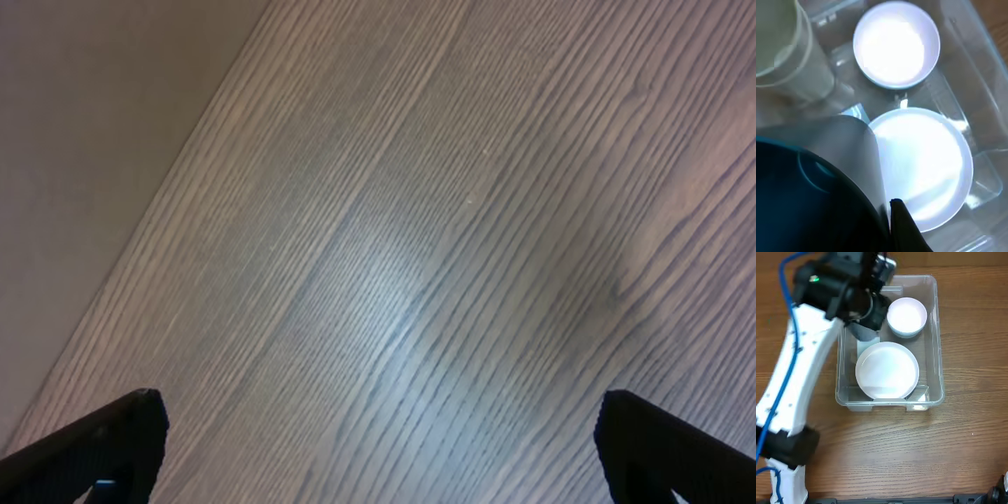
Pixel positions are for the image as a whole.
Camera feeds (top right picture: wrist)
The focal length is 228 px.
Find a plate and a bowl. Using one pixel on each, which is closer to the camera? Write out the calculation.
Plate: at (928, 168), depth ≈ 36.8 cm
Bowl: at (897, 42), depth ≈ 32.8 cm
Compare the depths: 32.8 < 36.8
Answer: bowl
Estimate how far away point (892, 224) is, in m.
0.071
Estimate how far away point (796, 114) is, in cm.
37.5
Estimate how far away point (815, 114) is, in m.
0.381
